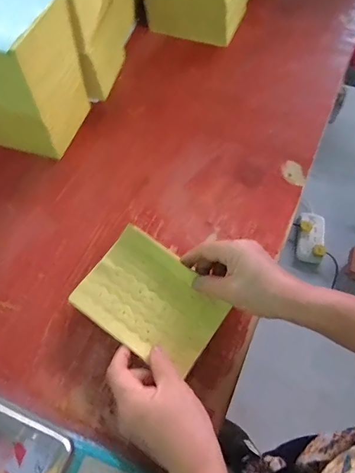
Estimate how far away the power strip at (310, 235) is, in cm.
144.1
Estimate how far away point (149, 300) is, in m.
0.413
